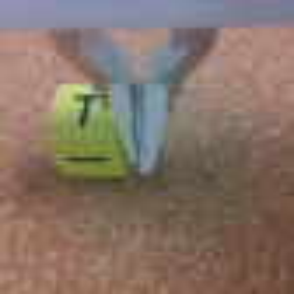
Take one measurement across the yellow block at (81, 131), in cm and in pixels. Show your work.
Actual size ≈ 3.2 cm
Opposite edges: (47, 131), (117, 131)
Apparent size = 117 - 47 = 70 px
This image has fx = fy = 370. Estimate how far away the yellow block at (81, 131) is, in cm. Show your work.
Distance = focal length · actual size / apparent size = 370 · 3.2 / 70 = 16.9 cm
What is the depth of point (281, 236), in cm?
16.9
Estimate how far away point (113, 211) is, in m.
0.18
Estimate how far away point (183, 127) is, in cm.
20.9
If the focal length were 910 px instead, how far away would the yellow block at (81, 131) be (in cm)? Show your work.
Distance = focal length · actual size / apparent size = 910 · 3.2 / 70 = 41.6 cm
